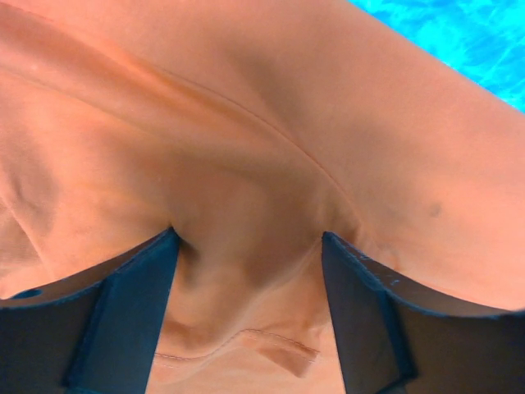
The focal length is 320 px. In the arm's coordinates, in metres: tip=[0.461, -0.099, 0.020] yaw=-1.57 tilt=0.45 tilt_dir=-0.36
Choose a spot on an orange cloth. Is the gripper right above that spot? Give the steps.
Orange cloth: pixel (256, 126)
Where the gripper would land: (248, 237)
Error right in the picture: about 0.004 m
Error up in the picture: about 0.051 m
Picture right, in the arm's axes = (cos(yaw), sin(yaw)) = (cos(-1.57), sin(-1.57)) = (0.001, -1.000)
Picture up, in the arm's axes = (-sin(yaw), cos(yaw)) = (1.000, 0.001)
Move = error right * picture right + error up * picture up = 0.004 * (0.001, -1.000) + 0.051 * (1.000, 0.001) = (0.051, -0.004) m
New position = tip + move = (0.461, -0.099) + (0.051, -0.004) = (0.512, -0.103) m
Length of the move = sqrt(0.051^2 + (-0.004)^2) = 0.051 m
Lined up (within 0.02 m)? 0.051 >= 0.02, so no
